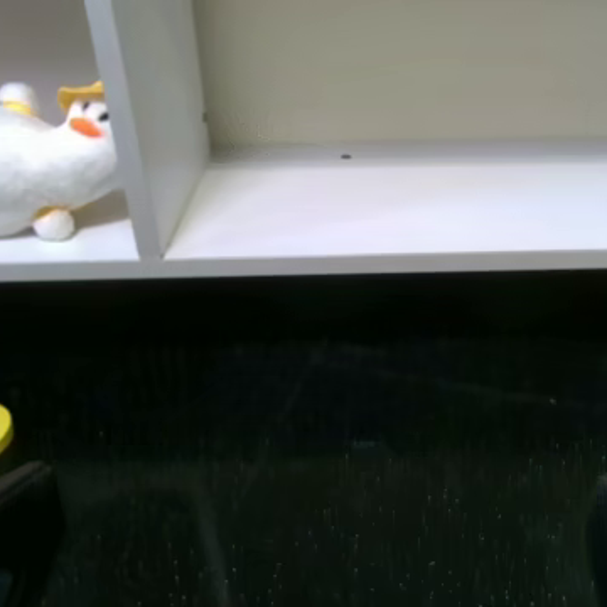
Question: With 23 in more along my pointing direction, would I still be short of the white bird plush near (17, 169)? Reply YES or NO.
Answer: NO.

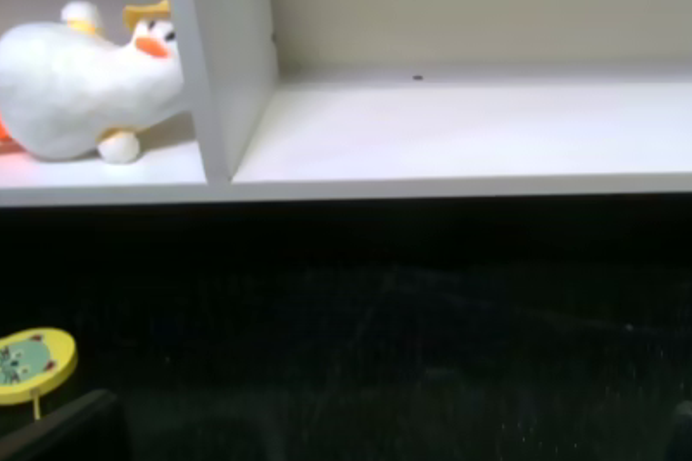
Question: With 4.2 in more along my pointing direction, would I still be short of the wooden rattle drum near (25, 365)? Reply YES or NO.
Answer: YES.

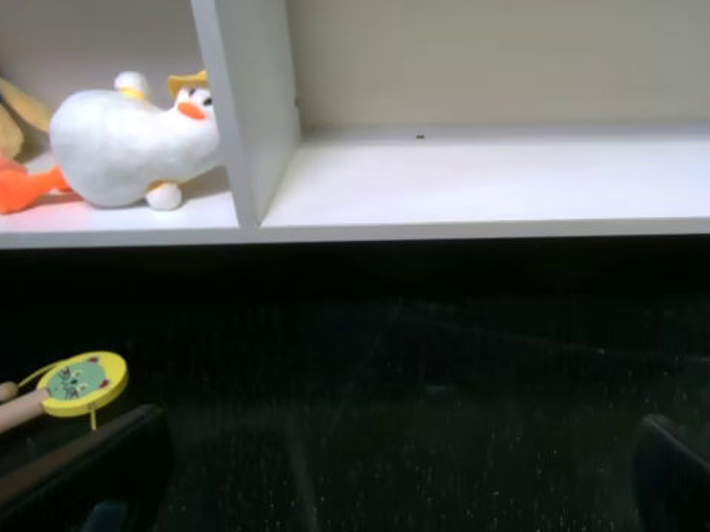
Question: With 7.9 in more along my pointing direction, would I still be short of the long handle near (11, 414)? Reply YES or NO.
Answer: NO.

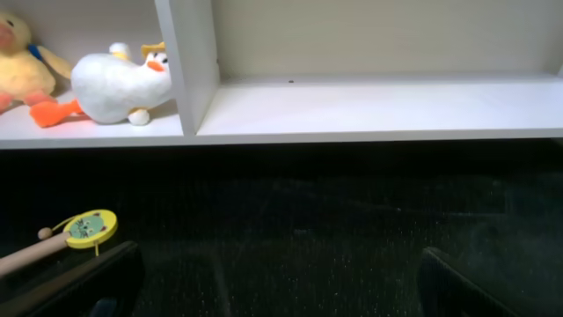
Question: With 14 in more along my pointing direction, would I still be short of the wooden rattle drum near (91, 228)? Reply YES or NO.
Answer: NO.

